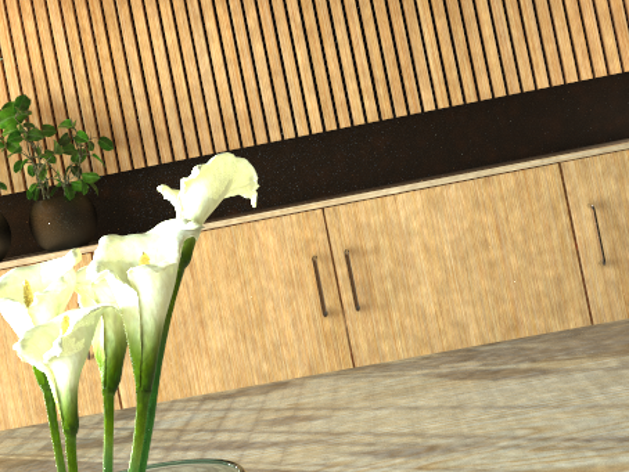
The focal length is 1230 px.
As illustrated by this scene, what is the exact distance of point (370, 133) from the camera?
7132 millimetres

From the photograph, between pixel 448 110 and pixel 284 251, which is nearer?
pixel 284 251

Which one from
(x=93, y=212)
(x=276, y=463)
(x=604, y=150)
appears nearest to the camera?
(x=276, y=463)

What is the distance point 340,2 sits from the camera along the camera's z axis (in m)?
6.89

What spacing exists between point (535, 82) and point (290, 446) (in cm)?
489

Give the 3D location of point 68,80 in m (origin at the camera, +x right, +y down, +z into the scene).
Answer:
(-1.42, -0.89, 6.99)

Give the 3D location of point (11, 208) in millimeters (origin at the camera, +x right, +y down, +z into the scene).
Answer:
(-1807, -163, 7249)

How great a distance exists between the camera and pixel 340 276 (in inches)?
251

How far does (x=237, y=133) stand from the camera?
275 inches

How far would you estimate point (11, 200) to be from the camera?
7.24 m

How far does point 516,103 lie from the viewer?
7089mm

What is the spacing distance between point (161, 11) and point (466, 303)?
7.82 feet

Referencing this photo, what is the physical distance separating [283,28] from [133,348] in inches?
233

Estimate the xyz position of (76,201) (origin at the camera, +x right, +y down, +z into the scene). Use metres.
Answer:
(-1.29, -0.19, 6.61)

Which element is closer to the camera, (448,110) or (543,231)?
(543,231)

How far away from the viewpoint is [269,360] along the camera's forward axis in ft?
21.1

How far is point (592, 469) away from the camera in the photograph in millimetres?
1864

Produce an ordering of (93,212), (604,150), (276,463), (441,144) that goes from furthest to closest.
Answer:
(441,144) → (93,212) → (604,150) → (276,463)

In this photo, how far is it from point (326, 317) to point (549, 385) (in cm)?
392

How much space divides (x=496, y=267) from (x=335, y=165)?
1.27 metres

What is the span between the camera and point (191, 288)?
21.1ft

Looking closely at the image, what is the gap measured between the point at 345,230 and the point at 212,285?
75 cm

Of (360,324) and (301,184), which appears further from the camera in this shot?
(301,184)
